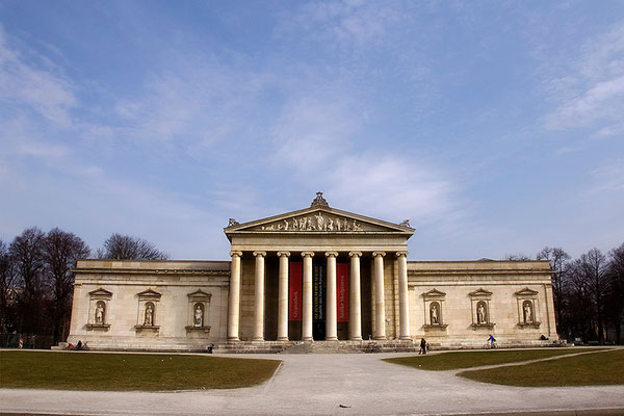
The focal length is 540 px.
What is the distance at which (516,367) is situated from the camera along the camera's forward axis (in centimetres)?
2823

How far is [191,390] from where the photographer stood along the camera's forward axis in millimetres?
19891

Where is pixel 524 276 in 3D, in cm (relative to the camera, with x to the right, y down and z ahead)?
(2437, 781, 6222)

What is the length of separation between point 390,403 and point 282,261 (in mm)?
41134

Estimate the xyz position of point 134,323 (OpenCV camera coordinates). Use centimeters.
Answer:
(-1957, 1280, 5991)

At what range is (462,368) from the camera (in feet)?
97.9

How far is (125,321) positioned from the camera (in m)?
60.0

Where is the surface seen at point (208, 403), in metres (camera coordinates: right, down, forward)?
(-3.17, 5.98, 16.64)

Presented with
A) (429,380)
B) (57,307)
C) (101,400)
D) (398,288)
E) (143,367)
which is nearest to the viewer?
(101,400)

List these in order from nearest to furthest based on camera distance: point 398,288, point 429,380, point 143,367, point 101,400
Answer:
point 101,400 < point 429,380 < point 143,367 < point 398,288

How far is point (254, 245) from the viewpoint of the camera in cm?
5778

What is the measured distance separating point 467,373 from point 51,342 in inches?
2207

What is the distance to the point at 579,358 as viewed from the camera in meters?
32.1

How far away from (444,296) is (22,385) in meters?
48.8

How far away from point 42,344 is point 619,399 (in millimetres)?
64353

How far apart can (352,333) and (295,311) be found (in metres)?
6.41

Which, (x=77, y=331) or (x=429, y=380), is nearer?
(x=429, y=380)

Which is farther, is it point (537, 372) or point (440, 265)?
point (440, 265)

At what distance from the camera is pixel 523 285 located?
62.1 m

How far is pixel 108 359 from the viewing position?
37188mm

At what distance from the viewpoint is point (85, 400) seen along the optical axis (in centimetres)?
1656

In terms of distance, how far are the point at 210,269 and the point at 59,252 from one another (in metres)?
24.9

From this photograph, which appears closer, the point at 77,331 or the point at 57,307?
the point at 77,331
